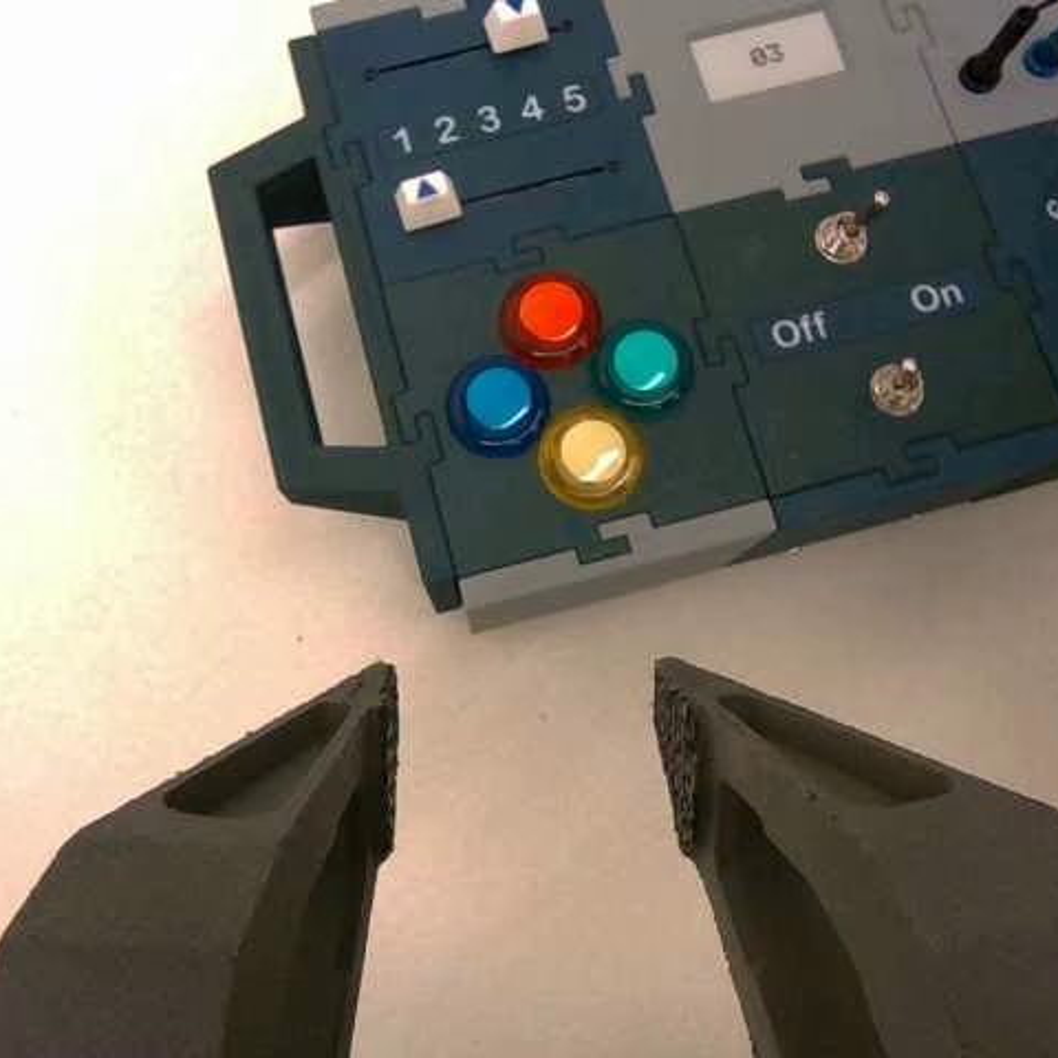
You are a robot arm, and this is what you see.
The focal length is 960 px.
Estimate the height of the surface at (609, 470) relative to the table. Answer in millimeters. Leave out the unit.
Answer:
96
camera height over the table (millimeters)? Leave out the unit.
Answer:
382
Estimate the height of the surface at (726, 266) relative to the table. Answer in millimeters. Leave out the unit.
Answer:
87
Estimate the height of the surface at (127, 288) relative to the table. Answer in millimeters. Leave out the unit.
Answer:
0
